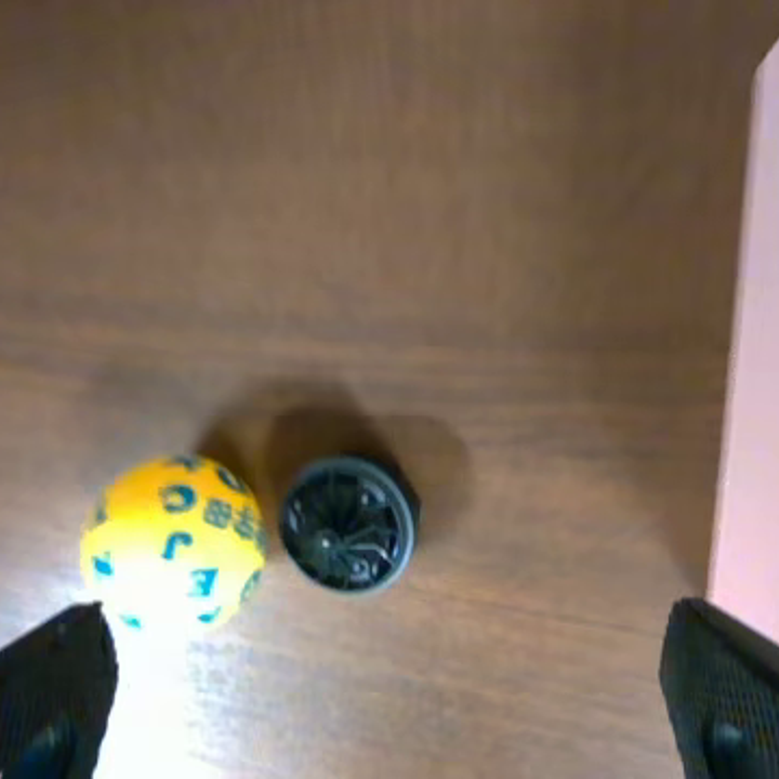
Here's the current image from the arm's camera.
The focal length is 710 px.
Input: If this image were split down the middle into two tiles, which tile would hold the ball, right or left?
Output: left
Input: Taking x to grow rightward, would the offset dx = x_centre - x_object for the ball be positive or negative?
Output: positive
